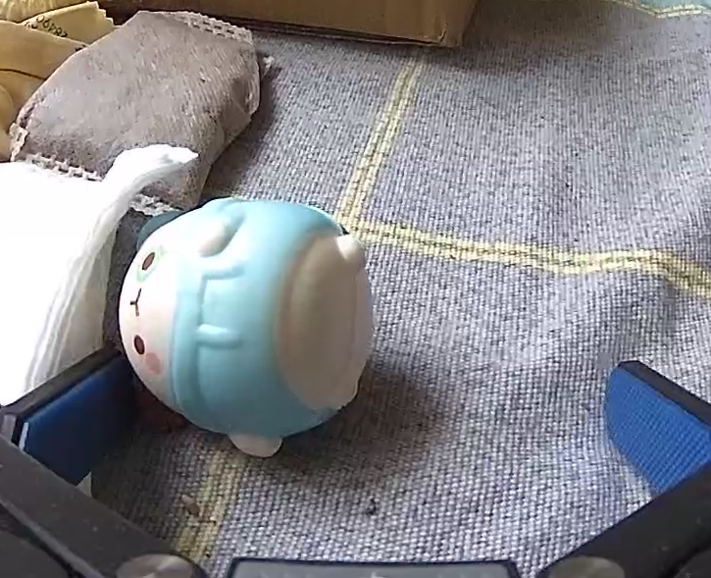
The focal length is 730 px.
Which object has the greater depth, the spot at pixel column 149, row 341 or the spot at pixel column 366, row 129?
(A) the spot at pixel column 366, row 129 (B) the spot at pixel column 149, row 341
Answer: (A)
Which object has the greater depth, the spot at pixel column 496, row 488 or the spot at pixel column 494, row 294?
(A) the spot at pixel column 494, row 294 (B) the spot at pixel column 496, row 488
Answer: (A)
Which object has the greater depth, the spot at pixel column 502, row 379 or the spot at pixel column 273, row 322?
(A) the spot at pixel column 273, row 322 (B) the spot at pixel column 502, row 379
Answer: (B)
how far the spot at pixel column 149, row 341 from the spot at pixel column 136, row 406
(A) 44 millimetres (B) 29 millimetres (C) 19 millimetres (D) 67 millimetres
Answer: (B)
Distance of the spot at pixel column 136, row 406 from the lens?
(A) 354 millimetres (B) 138 millimetres (C) 221 millimetres (D) 86 millimetres
Answer: (B)
